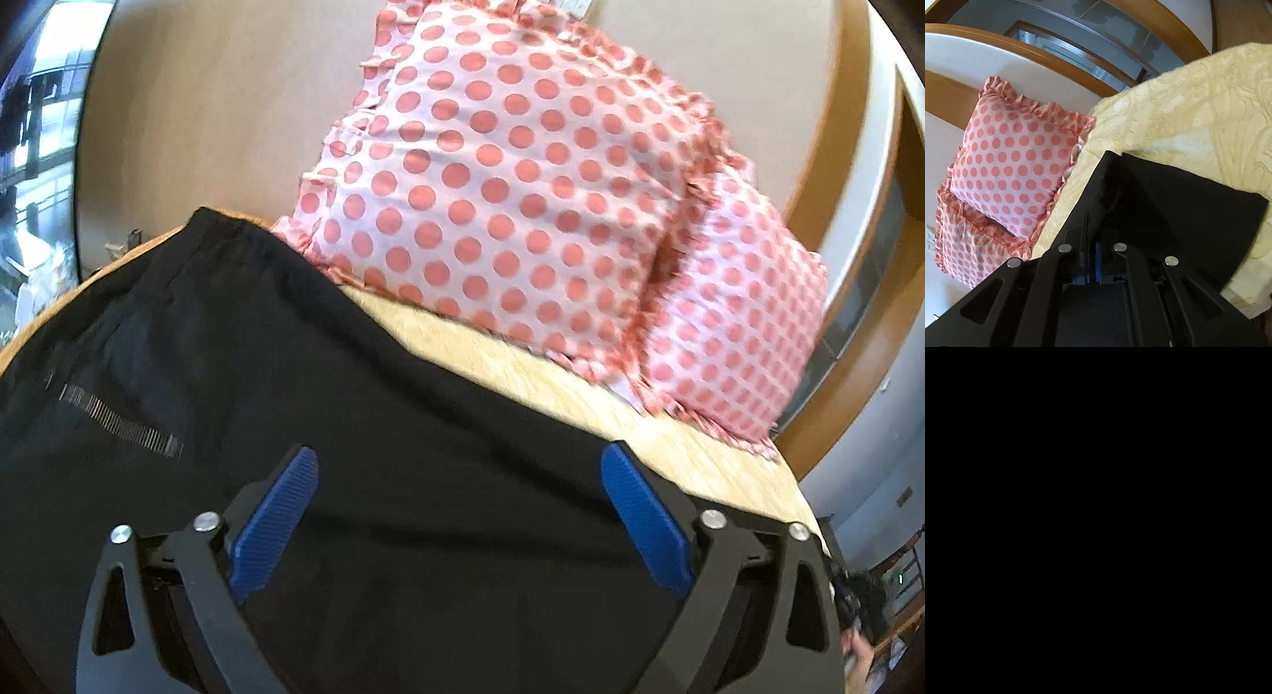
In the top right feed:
Please compare the pants at pixel (1178, 197) and point (1219, 163) and say which is nearer to the camera.
A. point (1219, 163)
B. the pants at pixel (1178, 197)
A
Please compare the bedcover at pixel (1212, 107) and point (1032, 177) and say which is nearer to the camera.
A. point (1032, 177)
B. the bedcover at pixel (1212, 107)
B
Please compare point (1015, 302) and point (1155, 136) and say which is nearer to the camera.
A. point (1155, 136)
B. point (1015, 302)
B
Please compare point (1125, 99) and point (976, 74) and say which is nearer to the camera.
A. point (1125, 99)
B. point (976, 74)
A
What's the depth to point (1031, 140)?
A. 0.255 meters
B. 0.386 meters
B
